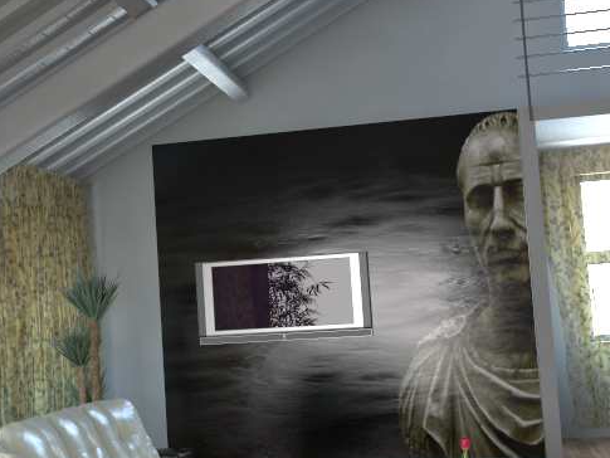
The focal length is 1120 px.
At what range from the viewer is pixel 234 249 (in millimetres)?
8708

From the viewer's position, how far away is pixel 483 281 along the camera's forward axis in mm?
8398

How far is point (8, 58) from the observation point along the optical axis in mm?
7441

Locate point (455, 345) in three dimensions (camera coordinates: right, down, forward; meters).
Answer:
(1.11, 0.86, 8.40)

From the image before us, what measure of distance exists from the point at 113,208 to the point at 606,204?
287 inches

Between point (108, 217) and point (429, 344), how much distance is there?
371 cm

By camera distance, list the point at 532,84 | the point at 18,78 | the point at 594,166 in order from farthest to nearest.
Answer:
the point at 594,166 > the point at 532,84 > the point at 18,78

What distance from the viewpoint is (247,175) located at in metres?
8.74

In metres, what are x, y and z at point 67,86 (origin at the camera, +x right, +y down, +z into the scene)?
(-1.58, -0.95, 7.33)

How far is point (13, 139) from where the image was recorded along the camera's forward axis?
24.2 feet

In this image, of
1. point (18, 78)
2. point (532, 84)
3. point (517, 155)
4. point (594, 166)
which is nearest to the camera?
point (18, 78)

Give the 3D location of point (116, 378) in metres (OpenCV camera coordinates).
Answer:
(-1.80, 1.42, 10.52)

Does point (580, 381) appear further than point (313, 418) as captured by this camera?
Yes

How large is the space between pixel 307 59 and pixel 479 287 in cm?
313

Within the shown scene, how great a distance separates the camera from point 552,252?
1496cm

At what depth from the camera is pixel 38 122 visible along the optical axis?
7343 millimetres

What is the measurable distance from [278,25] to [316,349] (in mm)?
3030

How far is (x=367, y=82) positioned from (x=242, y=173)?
2115 mm

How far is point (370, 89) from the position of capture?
10327 millimetres

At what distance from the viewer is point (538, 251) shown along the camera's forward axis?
27.4 feet

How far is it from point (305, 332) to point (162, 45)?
100 inches

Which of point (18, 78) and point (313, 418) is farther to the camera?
point (313, 418)

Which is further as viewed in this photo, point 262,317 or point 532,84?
point 532,84
